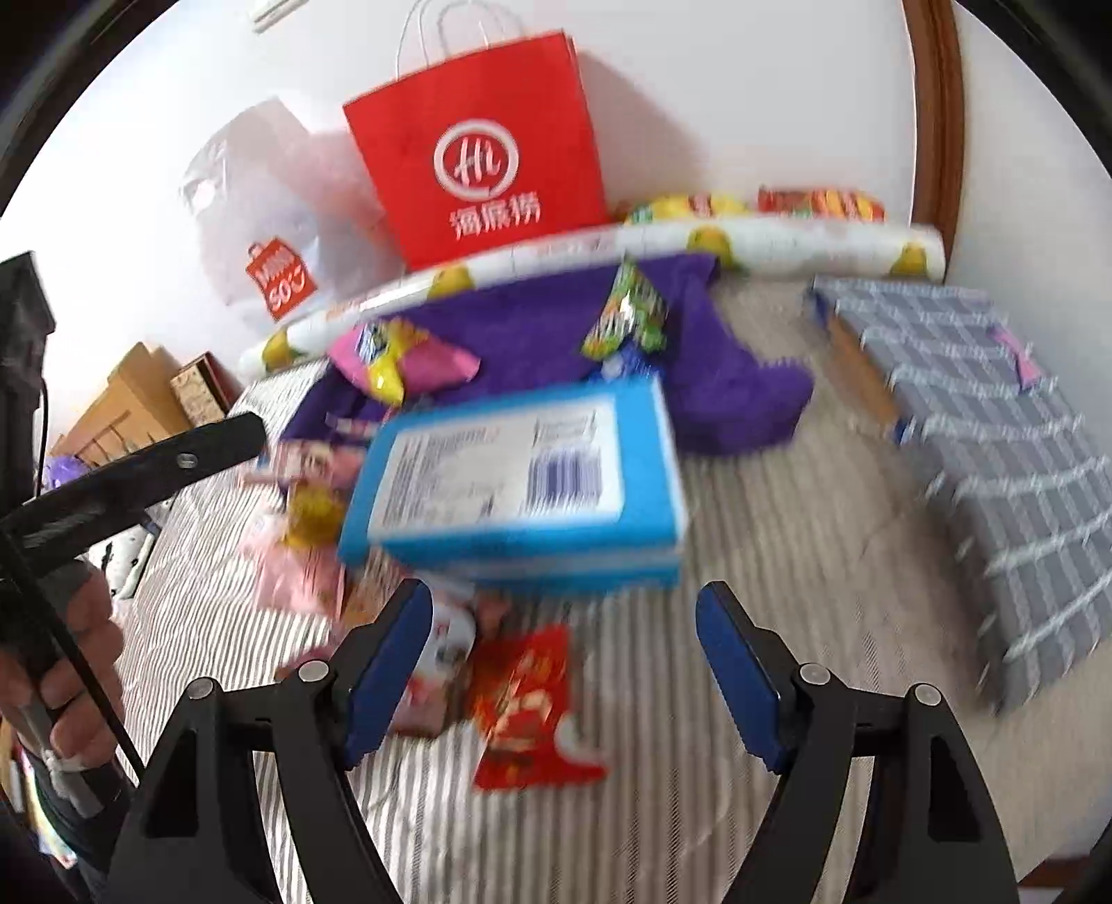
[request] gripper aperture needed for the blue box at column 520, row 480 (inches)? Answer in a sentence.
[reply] I'd say 3.9 inches.
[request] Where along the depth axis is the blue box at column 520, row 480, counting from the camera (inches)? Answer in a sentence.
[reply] It's 7.1 inches away.
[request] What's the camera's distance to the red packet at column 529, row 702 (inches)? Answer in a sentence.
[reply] The camera is 5.9 inches from the red packet at column 529, row 702.
